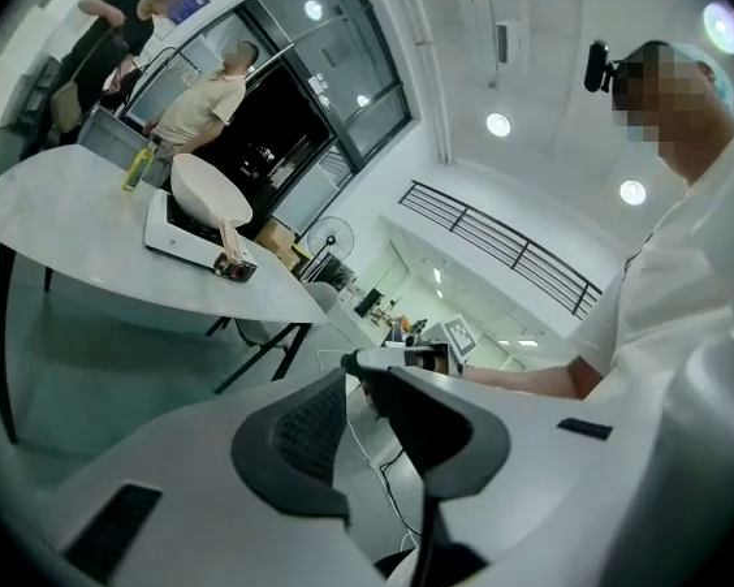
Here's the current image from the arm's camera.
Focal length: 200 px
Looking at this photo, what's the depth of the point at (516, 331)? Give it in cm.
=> roughly 384.0cm
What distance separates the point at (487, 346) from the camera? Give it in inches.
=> roughly 199.4in
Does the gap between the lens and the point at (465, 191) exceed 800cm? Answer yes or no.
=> no
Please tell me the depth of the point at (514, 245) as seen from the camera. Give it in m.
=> roughly 3.061m
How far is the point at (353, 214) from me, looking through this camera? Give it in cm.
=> roughly 354.6cm
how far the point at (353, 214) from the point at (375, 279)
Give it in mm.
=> roughly 1912mm
